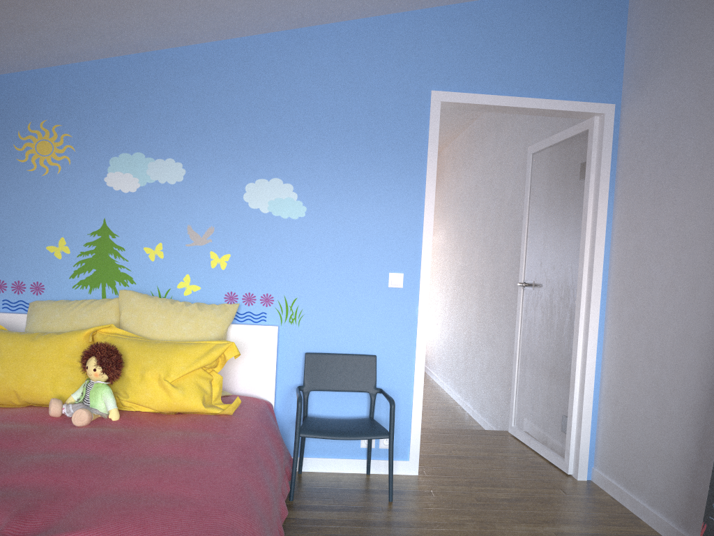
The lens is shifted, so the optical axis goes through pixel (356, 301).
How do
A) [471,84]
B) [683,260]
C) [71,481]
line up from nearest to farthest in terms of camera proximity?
[71,481] < [683,260] < [471,84]

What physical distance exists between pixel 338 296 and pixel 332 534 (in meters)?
1.27

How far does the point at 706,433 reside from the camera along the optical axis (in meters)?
2.55

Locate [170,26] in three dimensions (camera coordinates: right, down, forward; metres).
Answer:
(-0.91, -1.34, 3.00)

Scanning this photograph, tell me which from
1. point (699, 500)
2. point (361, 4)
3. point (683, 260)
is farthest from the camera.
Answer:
point (361, 4)

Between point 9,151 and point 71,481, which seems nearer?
point 71,481

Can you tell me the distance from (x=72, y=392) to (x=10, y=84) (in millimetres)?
1729

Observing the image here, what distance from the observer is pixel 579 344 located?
3.57 metres

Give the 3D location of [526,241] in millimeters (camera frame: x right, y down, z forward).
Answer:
(1205, -432, 4383)

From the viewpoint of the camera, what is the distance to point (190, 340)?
9.83 ft

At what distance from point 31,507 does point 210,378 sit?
121 cm

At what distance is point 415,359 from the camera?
3.44 meters

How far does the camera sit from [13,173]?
3251 mm

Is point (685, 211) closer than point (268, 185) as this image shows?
Yes

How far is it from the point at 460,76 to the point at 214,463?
2.43m

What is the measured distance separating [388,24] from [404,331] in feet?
5.46

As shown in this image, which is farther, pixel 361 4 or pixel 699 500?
pixel 361 4

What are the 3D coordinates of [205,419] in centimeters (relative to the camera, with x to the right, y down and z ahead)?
(-64, 49, 261)

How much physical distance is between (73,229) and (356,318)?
1.58 metres

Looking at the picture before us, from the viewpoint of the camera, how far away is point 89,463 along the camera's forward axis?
198cm

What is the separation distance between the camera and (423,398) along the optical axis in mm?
7016

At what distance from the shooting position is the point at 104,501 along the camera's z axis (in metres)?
1.70

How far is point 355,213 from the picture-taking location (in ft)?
11.1
